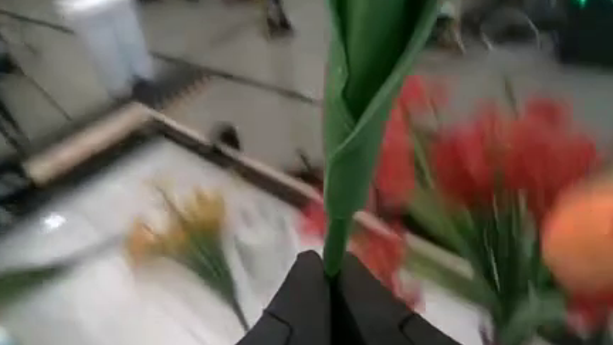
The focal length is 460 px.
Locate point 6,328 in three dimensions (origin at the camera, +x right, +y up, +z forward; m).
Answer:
(-0.391, -0.203, 0.561)

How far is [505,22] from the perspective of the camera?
290.7 centimetres

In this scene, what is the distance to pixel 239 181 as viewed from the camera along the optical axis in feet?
2.445

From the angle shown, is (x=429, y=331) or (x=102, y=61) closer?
(x=429, y=331)

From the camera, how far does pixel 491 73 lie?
2.685 metres

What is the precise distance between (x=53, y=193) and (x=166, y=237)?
0.306m

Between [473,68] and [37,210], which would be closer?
[37,210]

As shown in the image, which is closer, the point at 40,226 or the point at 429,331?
the point at 429,331

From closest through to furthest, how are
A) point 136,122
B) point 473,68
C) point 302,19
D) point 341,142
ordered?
1. point 341,142
2. point 136,122
3. point 473,68
4. point 302,19

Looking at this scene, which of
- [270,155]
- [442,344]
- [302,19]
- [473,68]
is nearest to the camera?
[442,344]

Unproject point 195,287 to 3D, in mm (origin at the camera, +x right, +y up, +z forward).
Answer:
(-144, -149, 577)

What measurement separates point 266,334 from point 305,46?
3.493 m

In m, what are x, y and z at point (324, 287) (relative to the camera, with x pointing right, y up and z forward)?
(0.003, -0.021, 0.083)

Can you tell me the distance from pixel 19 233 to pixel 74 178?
13.8cm

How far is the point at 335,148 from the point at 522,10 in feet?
10.372

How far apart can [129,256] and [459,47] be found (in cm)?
282.7

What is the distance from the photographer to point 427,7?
81 mm

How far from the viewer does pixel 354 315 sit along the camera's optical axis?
0.240ft

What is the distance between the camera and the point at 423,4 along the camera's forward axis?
0.263 feet

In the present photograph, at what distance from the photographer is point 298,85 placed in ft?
9.494

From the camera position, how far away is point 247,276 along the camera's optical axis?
1.902 feet

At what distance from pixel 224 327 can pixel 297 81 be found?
2.547 meters

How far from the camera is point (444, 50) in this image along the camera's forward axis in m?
3.003
